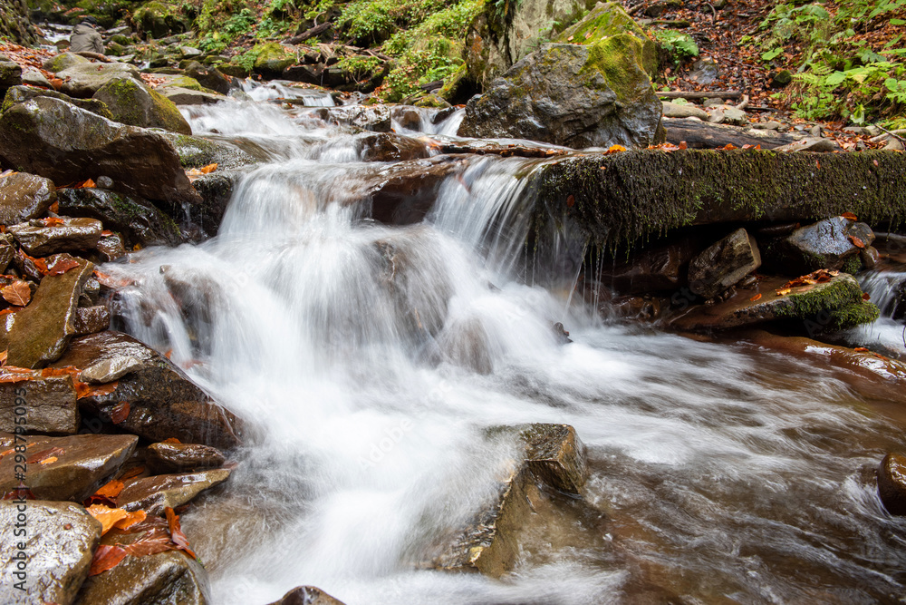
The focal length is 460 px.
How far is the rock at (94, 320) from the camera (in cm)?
315.2
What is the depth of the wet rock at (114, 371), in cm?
274.8
